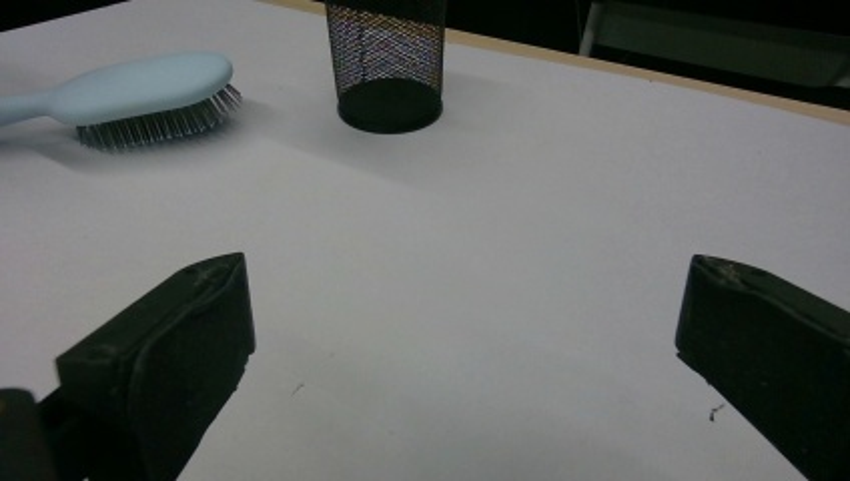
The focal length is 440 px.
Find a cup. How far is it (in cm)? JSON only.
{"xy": [387, 33], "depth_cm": 27.2}
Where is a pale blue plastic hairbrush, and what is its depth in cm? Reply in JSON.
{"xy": [157, 99], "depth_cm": 27.9}
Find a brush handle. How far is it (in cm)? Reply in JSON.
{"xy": [23, 107], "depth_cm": 28.1}
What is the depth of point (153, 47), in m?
0.44
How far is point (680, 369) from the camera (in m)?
0.18
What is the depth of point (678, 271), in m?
0.23
